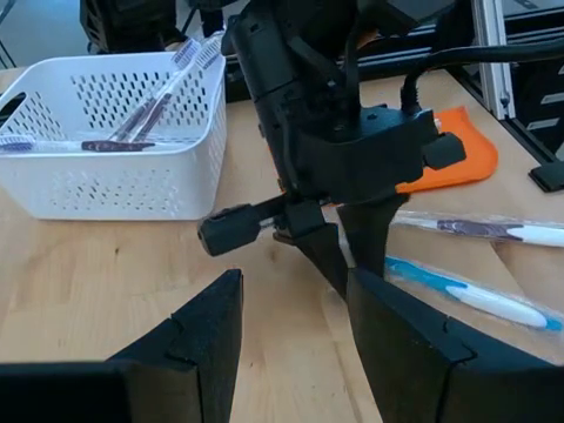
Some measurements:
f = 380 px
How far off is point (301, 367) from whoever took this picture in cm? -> It's 24.4 centimetres away.
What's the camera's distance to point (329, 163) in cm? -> 20.0 centimetres or so.
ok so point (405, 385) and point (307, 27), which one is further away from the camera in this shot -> Point (307, 27) is more distant.
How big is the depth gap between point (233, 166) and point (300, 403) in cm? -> Point (233, 166) sits 14.1 centimetres further back.
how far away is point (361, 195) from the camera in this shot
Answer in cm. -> About 19.7 centimetres.
